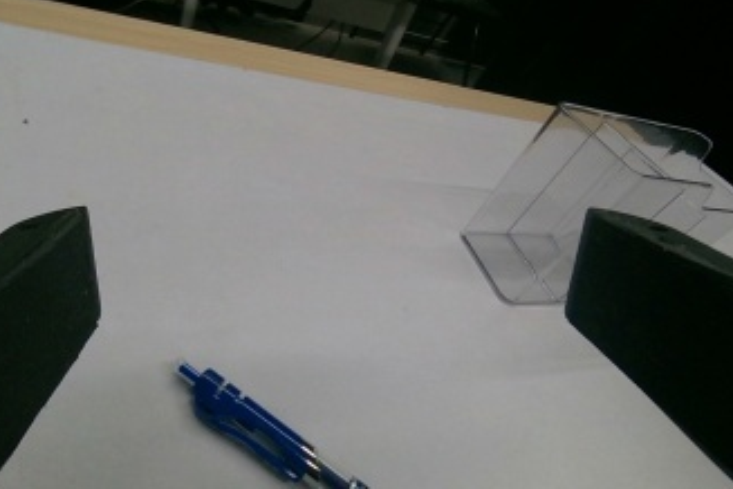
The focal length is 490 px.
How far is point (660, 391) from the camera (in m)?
0.08
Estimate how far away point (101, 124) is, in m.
0.28
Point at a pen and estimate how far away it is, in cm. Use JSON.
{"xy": [229, 411], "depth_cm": 17.9}
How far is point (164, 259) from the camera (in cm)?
23.0
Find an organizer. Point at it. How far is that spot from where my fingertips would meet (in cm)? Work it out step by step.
Where the fingertips would meet: pixel (344, 228), depth ≈ 11.2 cm
Organizer: pixel (606, 160), depth ≈ 23.0 cm
Forward = object depth - fingertip depth = 23.0 - 11.2 = 11.8 cm
Right of the fingertips ≈ 13.6 cm
Down from the fingertips ≈ -3.0 cm
Total distance = √(forward² + right² + down²) = √(11.8² + 13.6² + (-3.0)²) = 18.3 cm
